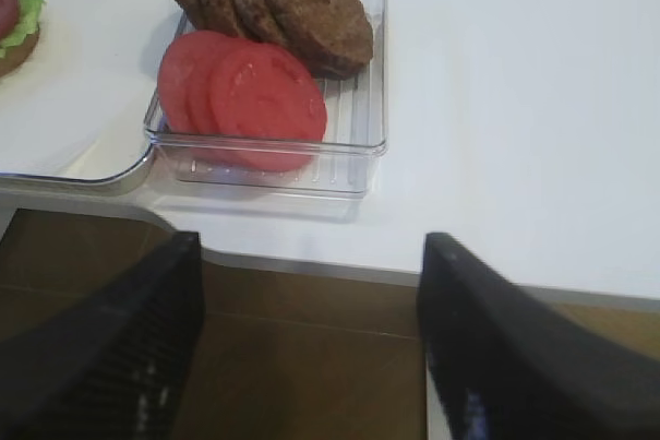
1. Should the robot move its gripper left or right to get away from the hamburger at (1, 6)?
Right.
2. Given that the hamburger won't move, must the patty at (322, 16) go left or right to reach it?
Left.
